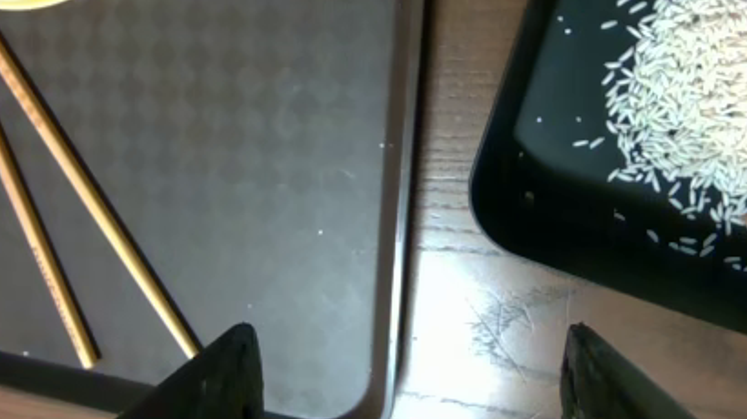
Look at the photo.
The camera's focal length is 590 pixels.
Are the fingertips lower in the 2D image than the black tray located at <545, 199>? Yes.
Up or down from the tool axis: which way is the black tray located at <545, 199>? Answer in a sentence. In gripper coordinates, the vertical direction toward the black tray located at <545, 199> is down.
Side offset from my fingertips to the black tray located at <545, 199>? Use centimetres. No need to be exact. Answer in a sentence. The horizontal offset in the image from the tool tip to the black tray located at <545, 199> is 6 cm to the right.
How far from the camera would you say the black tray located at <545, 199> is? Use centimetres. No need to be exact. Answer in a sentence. The distance from the camera to the black tray located at <545, 199> is 25 cm.
